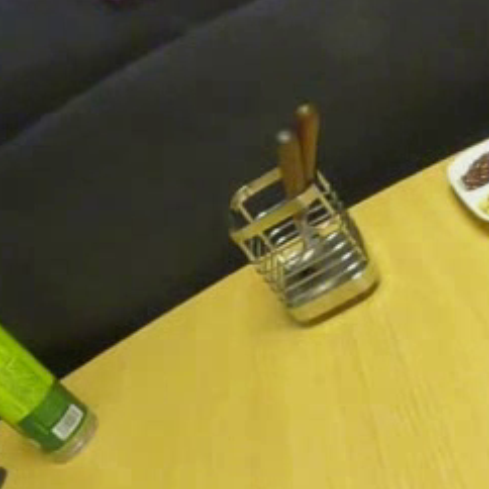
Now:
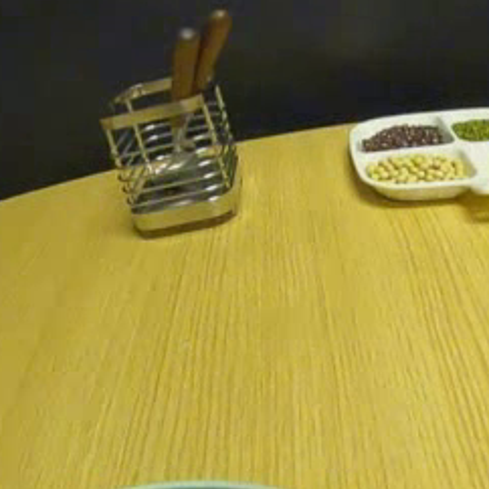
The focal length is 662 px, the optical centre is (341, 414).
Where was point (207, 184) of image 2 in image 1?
[347, 264]
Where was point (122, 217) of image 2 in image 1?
[276, 313]
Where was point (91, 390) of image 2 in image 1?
[325, 473]
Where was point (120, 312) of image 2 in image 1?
[318, 397]
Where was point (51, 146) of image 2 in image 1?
[174, 264]
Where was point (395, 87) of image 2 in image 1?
[462, 114]
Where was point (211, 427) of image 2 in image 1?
[447, 477]
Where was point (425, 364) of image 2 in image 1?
out of view
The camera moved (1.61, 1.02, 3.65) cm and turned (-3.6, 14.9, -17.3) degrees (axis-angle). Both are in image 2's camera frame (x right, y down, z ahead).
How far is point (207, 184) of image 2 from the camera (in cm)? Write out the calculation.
In image 1: (347, 264)
Lens distortion: too large to triangulate
Depth by eye ≈ 41.5 cm
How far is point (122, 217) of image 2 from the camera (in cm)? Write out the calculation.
In image 1: (276, 313)
Lens distortion: too large to triangulate
Depth by eye ≈ 47.1 cm
